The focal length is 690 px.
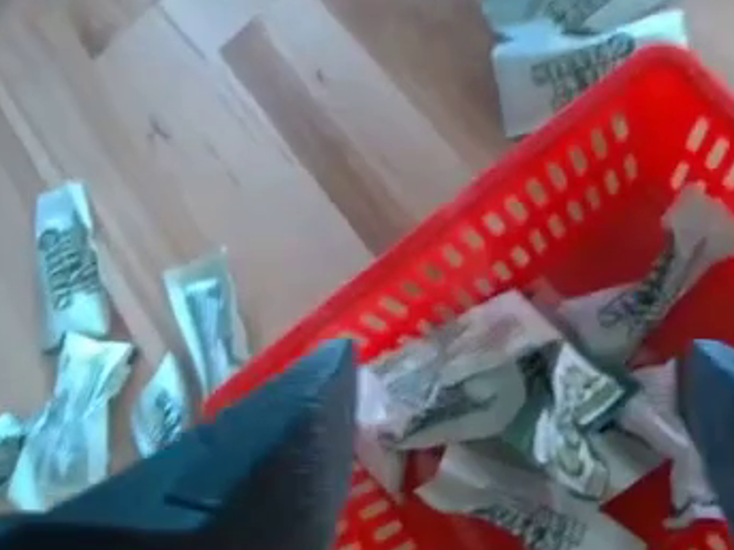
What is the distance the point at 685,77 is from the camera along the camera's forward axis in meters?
0.155

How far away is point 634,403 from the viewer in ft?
0.600

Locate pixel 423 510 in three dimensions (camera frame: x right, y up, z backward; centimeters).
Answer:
(1.7, -7.0, -20.9)

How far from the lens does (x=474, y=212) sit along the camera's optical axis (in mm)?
174

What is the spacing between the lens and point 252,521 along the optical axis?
6.9cm

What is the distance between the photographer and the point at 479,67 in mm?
238

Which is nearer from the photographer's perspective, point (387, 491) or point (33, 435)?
point (387, 491)

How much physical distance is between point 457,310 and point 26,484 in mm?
159

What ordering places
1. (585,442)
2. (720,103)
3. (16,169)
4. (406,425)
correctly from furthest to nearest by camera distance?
(16,169)
(406,425)
(585,442)
(720,103)

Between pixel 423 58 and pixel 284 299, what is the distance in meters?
0.099

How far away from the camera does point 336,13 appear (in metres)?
0.264

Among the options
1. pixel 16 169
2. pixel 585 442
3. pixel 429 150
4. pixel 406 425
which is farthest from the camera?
pixel 16 169

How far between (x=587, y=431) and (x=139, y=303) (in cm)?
16.8

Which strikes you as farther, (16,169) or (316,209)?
(16,169)

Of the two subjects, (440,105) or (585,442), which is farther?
(440,105)

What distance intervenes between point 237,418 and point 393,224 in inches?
6.34

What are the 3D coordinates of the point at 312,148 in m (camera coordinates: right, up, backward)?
(-0.019, 0.046, -0.255)

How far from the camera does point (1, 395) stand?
28.2cm

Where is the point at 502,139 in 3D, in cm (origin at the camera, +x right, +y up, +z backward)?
(4.6, 4.6, -22.9)

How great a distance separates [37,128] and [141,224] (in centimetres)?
7.3

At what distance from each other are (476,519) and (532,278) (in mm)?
74

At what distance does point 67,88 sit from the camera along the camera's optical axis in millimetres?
306

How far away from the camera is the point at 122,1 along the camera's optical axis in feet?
1.003
